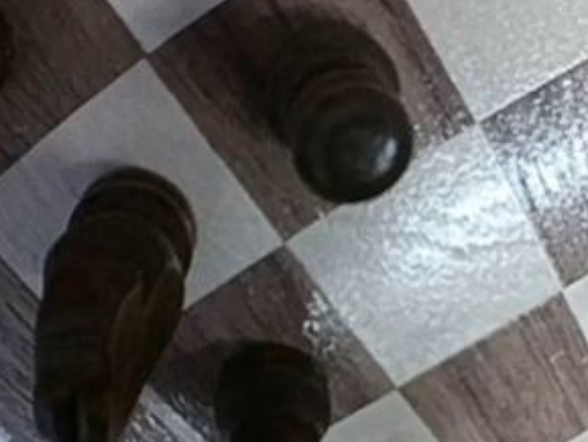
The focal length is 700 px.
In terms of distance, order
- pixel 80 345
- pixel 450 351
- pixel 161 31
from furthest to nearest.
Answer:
1. pixel 450 351
2. pixel 161 31
3. pixel 80 345

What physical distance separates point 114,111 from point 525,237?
5.8 centimetres

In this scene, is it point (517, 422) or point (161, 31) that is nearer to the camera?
point (161, 31)

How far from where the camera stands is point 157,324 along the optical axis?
0.233 feet

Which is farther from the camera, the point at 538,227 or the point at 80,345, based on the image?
the point at 538,227

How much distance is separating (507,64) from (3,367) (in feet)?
0.27

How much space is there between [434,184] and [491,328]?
0.03m

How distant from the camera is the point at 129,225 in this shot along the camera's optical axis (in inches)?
2.93

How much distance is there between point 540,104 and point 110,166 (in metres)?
0.06

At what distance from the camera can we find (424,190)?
0.09 metres

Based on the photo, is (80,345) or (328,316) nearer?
(80,345)

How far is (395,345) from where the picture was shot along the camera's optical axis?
101 mm

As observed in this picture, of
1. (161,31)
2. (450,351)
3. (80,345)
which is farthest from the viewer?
(450,351)

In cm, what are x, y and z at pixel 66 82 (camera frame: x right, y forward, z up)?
(-2.8, 8.3, 1.7)

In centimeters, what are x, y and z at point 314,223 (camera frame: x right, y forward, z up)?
(0.3, 9.3, 0.0)

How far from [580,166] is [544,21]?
21 millimetres

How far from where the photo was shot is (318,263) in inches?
3.75

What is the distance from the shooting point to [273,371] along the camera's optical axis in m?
0.10

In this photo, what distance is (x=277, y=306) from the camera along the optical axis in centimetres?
9.7

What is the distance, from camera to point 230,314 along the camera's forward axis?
0.10 meters

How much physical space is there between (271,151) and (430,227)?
0.02 metres

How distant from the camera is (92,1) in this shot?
79 millimetres

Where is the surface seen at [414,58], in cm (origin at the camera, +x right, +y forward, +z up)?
(1.4, 8.4, 2.0)
